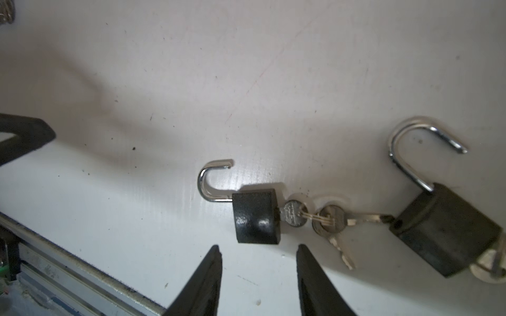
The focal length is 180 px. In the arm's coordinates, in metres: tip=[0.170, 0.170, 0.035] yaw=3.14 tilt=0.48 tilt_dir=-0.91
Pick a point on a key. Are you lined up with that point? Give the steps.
Key: at (294, 213)
Where the gripper would land: (266, 236)
Error right in the picture ~ 0.016 m
Error up in the picture ~ 0.012 m
Picture right, in the arm's axes = (cos(yaw), sin(yaw)) = (cos(3.14), sin(3.14)) = (-1.000, 0.002)
Picture up, in the arm's axes = (-sin(yaw), cos(yaw)) = (-0.002, -1.000)
Move = error right * picture right + error up * picture up = 0.016 * (-1.000, 0.002) + 0.012 * (-0.002, -1.000) = (-0.016, -0.012) m
New position = tip + move = (0.170, 0.170) + (-0.016, -0.012) = (0.154, 0.158) m
Length of the move = sqrt((-0.016)**2 + (-0.012)**2) = 0.02000 m
Lined up (within 0.02 m)? 0.02000 >= 0.02, so no
